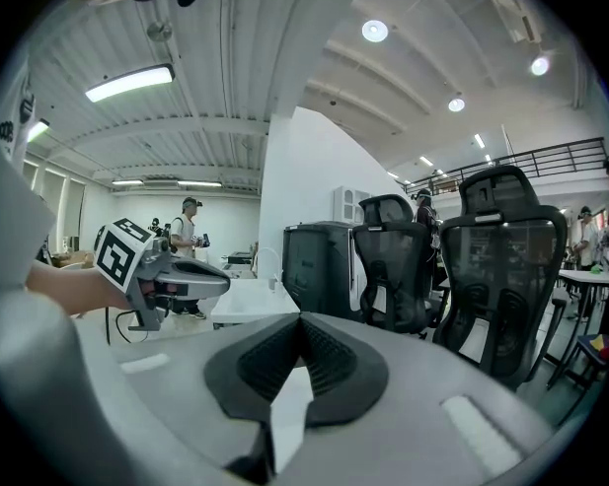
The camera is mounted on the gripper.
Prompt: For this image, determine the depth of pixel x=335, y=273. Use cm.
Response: Its depth is about 117.2 cm.

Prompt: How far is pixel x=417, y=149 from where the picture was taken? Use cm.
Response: 426.8 cm from the camera.

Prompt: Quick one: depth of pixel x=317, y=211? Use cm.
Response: Around 247.2 cm.

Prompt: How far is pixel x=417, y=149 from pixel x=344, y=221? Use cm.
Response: Roughly 503.5 cm.

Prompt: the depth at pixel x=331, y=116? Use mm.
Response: It's 4045 mm away.

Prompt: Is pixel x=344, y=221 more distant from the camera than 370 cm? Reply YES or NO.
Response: NO

